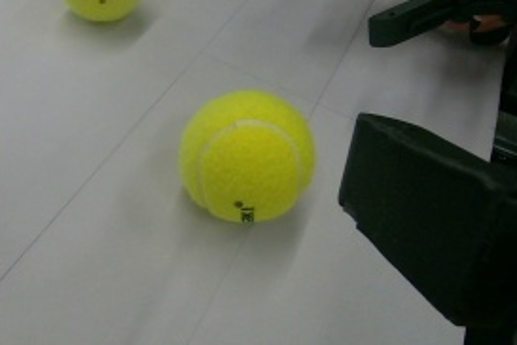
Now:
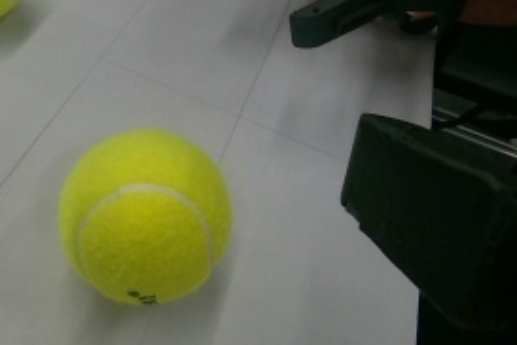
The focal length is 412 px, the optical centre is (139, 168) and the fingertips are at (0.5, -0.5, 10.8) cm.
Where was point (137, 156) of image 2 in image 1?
[247, 102]
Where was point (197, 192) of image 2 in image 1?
[292, 131]
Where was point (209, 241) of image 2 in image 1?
[299, 167]
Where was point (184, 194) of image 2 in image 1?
[283, 130]
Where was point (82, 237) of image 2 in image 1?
[204, 158]
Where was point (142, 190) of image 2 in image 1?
[253, 123]
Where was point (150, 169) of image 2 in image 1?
[258, 110]
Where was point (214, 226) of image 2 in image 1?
[303, 157]
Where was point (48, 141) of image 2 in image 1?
[159, 111]
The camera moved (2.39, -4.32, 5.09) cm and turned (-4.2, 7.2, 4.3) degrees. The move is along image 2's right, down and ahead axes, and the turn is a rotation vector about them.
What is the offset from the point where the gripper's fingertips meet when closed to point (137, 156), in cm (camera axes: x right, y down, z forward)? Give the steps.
In image 1: (247, 102)
Lens distortion: small
With the camera's turn undone = (247, 102) rotated by (4.2, -7.2, -4.3) degrees = (188, 67)
Disparity in y = 67 − 156 = -89 px
Pixels from centre = 67 − 168 = -101 px
Depth = (focal length × move down − pixels from centre × move ahead) / disparity = (412 × (-4.32) − (-101) × 5.09) / (-89) = (-1779.84 − (-514.09)) / (-89) = -1265.75 / (-89) = 14.2 cm
Right of the camera = (x − centre x) × depth / focal length = (137 − 139) × 14.2 / 412 = -0.1 cm
Down from the camera = (y − centre y) × depth / focal length = (156 − 168) × 14.2 / 412 = -0.4 cm
Offset = (right, down, depth) − fingertips = (-0.1, -0.4, 14.2) − (0.5, -0.5, 10.8) = (-0.6, 0.1, 3.4) cm
Between the fingers? no
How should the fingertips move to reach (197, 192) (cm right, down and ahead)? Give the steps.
In image 1: (292, 131)
Lens distortion: small
With the camera's turn undone = (292, 131) rotated by (4.2, -7.2, -4.3) degrees = (232, 93)
Disparity in y = 93 − 192 = -99 px
Pixels from centre = 93 − 168 = -75 px
Depth = (focal length × move down − pixels from centre × move ahead) / disparity = (412 × (-4.32) − (-75) × 5.09) / (-99) = (-1779.84 − (-381.75)) / (-99) = -1398.09 / (-99) = 14.1 cm
Right of the camera = (x − centre x) × depth / focal length = (197 − 139) × 14.1 / 412 = 2.0 cm
Down from the camera = (y − centre y) × depth / focal length = (192 − 168) × 14.1 / 412 = 0.8 cm
Offset = (right, down, depth) − fingertips = (2.0, 0.8, 14.1) − (0.5, -0.5, 10.8) = (1.5, 1.3, 3.3) cm
Between the fingers? no
